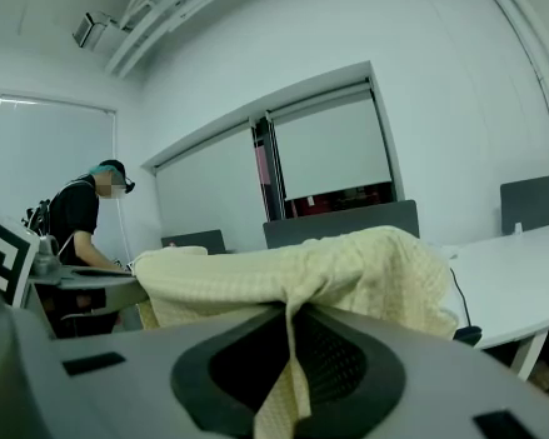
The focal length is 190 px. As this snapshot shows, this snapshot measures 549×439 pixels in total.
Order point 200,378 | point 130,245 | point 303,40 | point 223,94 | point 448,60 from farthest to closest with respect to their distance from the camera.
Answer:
1. point 130,245
2. point 223,94
3. point 303,40
4. point 448,60
5. point 200,378

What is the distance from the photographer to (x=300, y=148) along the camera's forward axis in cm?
117.5

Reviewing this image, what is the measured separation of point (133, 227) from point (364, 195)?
79.31 inches

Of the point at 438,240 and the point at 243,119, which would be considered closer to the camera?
the point at 438,240

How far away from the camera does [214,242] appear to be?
1311 mm

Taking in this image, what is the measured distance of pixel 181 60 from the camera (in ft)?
4.453

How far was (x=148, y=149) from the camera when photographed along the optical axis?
1673 millimetres

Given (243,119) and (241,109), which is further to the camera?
(243,119)

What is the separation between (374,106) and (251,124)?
32.76 inches

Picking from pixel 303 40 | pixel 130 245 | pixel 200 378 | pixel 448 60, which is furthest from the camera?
pixel 130 245

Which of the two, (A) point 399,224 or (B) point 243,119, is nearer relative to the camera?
(A) point 399,224

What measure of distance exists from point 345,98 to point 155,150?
5.521 feet

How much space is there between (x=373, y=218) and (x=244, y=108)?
1.046 metres

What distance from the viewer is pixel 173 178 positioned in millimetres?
1715

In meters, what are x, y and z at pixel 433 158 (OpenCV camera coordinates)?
(0.746, -0.290, 0.688)

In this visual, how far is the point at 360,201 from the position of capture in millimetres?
1089

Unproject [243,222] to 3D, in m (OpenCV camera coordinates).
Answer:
(-0.232, 0.019, 1.404)

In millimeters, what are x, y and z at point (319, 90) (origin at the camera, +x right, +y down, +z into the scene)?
(263, -803, 1011)

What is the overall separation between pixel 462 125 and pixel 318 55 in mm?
865

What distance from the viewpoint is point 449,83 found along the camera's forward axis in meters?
0.572

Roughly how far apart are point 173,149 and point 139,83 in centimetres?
110.6

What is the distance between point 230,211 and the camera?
1.443 metres

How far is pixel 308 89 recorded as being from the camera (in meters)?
0.996
